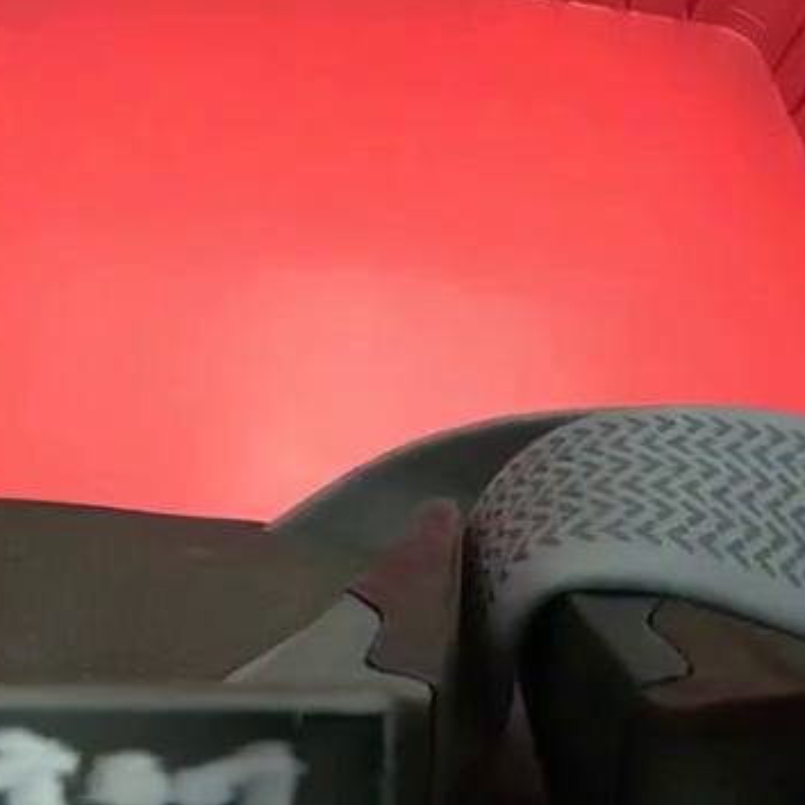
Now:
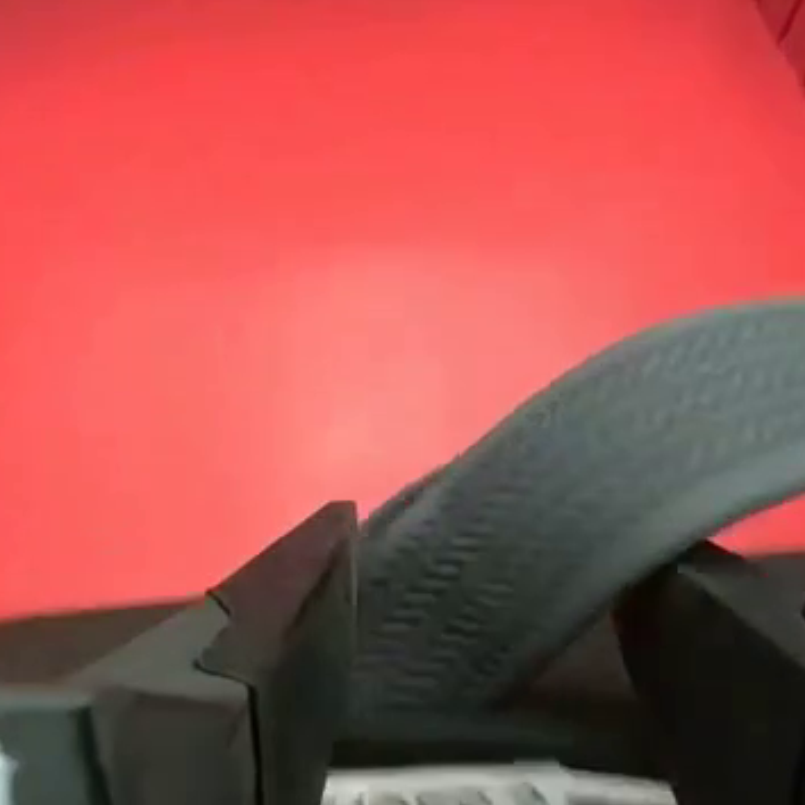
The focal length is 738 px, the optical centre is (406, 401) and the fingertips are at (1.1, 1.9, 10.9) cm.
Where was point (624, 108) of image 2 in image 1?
[630, 156]
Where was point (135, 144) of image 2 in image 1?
[106, 114]
